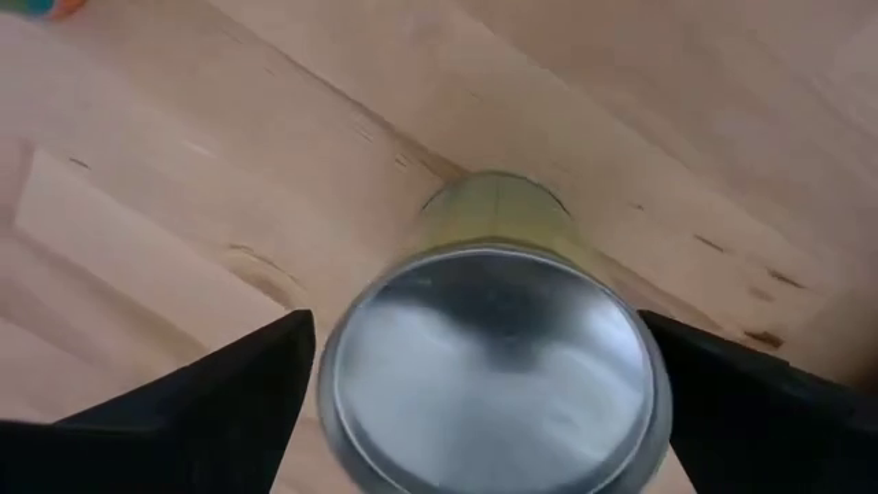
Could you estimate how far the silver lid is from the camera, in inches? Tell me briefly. Roughly 3.3 in.
